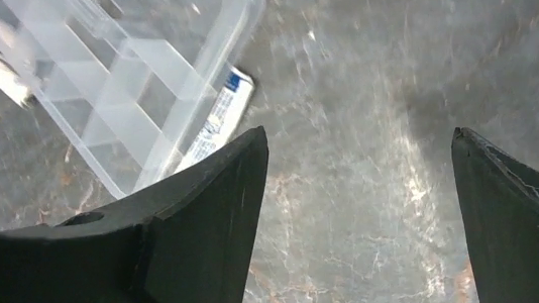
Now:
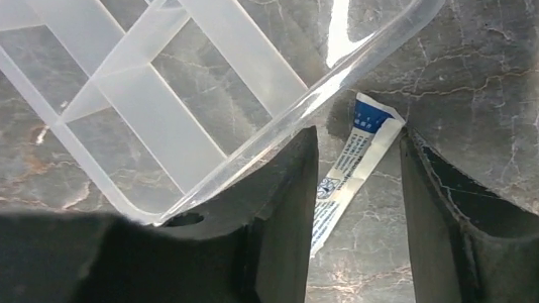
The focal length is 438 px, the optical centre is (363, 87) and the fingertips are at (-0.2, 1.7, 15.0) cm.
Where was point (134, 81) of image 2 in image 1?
[123, 110]
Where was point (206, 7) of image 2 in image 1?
[150, 51]
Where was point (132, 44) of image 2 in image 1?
[117, 84]
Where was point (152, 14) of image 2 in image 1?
[123, 61]
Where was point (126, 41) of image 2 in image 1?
[112, 80]
